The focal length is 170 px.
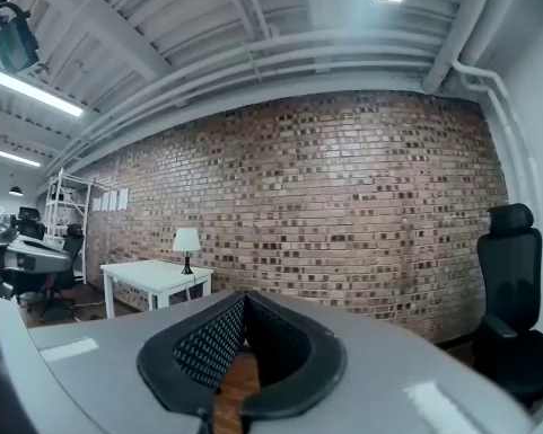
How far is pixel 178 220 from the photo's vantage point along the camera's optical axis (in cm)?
156.7

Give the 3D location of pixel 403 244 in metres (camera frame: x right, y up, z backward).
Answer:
(1.020, -0.213, -1.170)

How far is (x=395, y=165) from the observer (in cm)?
122.8

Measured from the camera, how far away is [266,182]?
4.677 feet

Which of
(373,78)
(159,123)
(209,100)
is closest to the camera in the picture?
(373,78)

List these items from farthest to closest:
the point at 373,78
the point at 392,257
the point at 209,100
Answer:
the point at 209,100 > the point at 373,78 > the point at 392,257

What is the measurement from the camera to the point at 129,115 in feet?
4.883

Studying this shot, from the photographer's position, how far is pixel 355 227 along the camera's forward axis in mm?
1258

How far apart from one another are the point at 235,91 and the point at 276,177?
114.0cm

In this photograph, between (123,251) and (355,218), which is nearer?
(355,218)

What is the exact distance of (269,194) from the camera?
4.629 ft

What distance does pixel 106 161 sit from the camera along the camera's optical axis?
6.699 ft

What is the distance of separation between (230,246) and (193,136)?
127.3 centimetres

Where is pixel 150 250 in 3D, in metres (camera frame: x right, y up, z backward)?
(-1.342, -0.400, -1.613)

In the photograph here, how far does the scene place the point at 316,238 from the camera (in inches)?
51.44

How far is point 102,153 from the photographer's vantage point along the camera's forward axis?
2094 millimetres

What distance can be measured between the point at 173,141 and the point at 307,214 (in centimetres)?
172.8

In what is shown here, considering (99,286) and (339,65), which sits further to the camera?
(99,286)

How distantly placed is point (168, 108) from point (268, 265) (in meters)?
2.294

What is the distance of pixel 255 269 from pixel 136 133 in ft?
8.407

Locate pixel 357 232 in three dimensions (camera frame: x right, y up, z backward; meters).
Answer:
(0.651, -0.122, -1.250)

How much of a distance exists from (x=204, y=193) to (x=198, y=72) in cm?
139.9

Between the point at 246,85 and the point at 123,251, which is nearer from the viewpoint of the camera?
the point at 246,85
